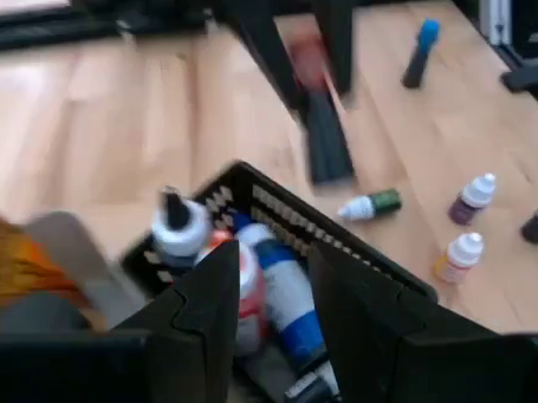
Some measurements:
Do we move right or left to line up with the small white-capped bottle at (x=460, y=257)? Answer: right
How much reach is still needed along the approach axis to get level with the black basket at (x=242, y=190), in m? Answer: ~0.172m
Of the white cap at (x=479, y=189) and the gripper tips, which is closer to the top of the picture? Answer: the white cap at (x=479, y=189)
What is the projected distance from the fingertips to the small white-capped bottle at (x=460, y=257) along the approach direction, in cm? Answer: ~11.7cm
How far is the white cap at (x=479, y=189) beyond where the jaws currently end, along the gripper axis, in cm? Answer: ~14.8cm
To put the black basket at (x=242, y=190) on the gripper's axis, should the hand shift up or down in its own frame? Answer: down
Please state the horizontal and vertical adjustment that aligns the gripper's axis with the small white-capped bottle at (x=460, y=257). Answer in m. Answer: right by 0.128m, down by 0.065m
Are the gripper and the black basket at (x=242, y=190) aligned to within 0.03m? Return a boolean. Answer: false
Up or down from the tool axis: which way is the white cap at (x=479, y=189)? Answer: down
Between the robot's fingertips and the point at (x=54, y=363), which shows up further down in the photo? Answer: the point at (x=54, y=363)
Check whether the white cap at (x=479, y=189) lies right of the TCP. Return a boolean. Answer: true
